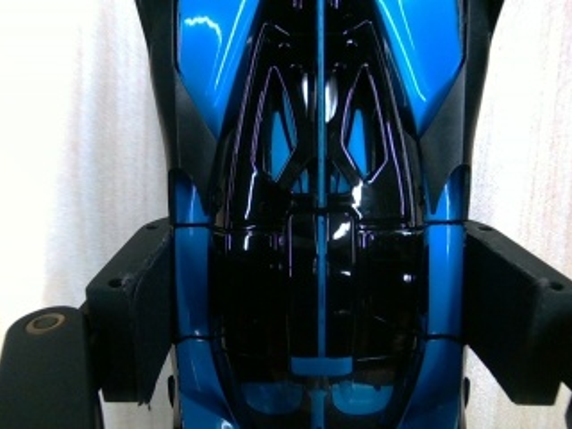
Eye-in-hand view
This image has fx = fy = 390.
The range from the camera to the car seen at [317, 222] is 3 inches.
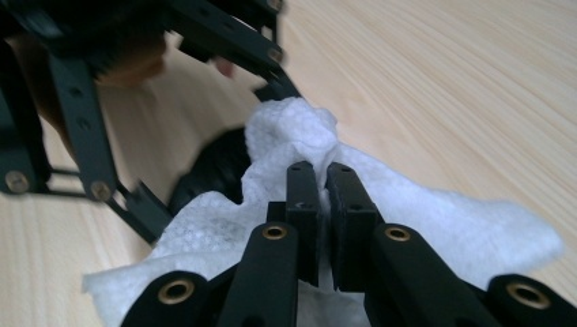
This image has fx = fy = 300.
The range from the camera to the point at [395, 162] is 7 inches.
